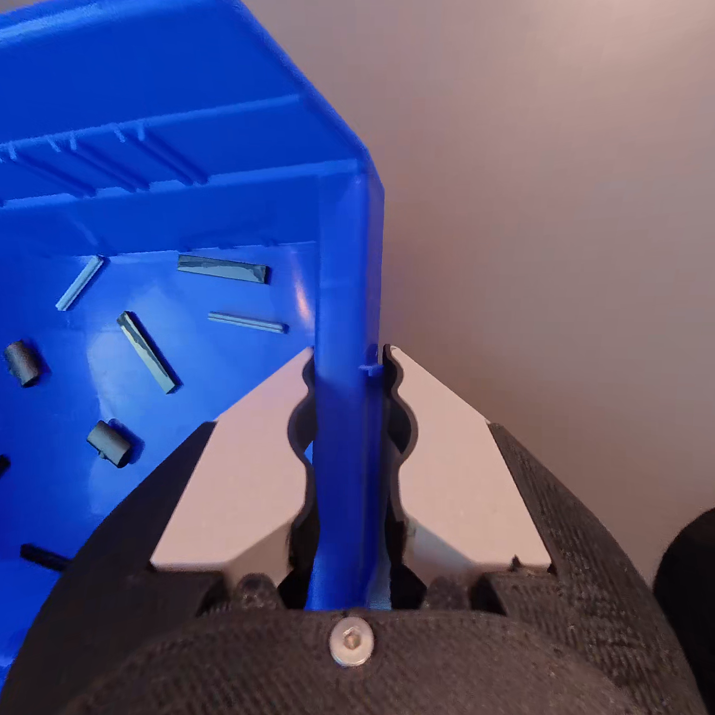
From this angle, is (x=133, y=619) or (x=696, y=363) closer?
(x=133, y=619)

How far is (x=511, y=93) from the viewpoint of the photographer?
151mm

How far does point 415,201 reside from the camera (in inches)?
6.30

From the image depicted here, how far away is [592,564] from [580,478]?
94mm

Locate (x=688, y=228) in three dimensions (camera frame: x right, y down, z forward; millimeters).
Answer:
(114, -44, 135)

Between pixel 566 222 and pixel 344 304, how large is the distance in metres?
0.094

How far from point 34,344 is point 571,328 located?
271 millimetres

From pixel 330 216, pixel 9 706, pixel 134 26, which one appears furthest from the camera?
pixel 330 216

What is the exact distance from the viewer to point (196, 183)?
0.423 ft

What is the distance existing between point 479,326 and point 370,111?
101 mm

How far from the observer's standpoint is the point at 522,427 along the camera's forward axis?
0.148 m

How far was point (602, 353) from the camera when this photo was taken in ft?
0.462

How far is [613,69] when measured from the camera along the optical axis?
14.2 cm

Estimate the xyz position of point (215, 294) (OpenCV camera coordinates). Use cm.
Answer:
(-6.7, -2.8, 17.9)

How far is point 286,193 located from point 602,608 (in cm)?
13.3

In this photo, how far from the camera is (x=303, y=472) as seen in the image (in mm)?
78

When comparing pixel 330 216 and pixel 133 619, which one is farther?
pixel 330 216

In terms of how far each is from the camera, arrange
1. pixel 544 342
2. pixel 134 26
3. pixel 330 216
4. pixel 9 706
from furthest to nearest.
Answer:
pixel 544 342 → pixel 330 216 → pixel 134 26 → pixel 9 706

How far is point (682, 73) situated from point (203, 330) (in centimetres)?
20.7

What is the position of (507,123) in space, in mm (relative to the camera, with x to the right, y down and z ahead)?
(57, -88, 151)

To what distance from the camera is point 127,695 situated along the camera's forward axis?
0.136 feet

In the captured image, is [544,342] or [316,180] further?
[544,342]

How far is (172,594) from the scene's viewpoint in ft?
0.183
